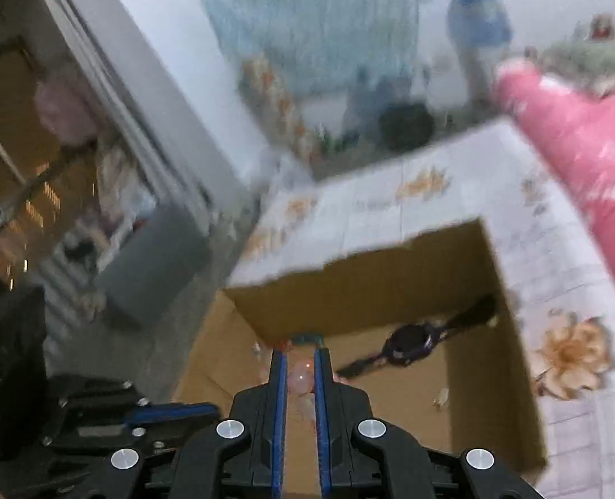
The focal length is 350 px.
Prompt: how far away is pixel (175,221) from the camera in this shot
[m] Just the number.
Response: 1.66

Prompt: Where along the depth axis is pixel (303,113), counting from the camera in m? Just the number.
Response: 2.14

Prompt: Given pixel (521,486) and pixel (330,150), return the one farther from the camera.
Response: pixel (330,150)

Prompt: Tell me the distance from the viewpoint to pixel (425,262). [m] Just the number.
Response: 0.32

Prompt: Does pixel (463,316) appear deeper in the image than pixel (451,65)?
Response: no

Prompt: Any idea how far pixel (451,65) is from pixel (175,221) in m? Just the number.
Response: 1.78

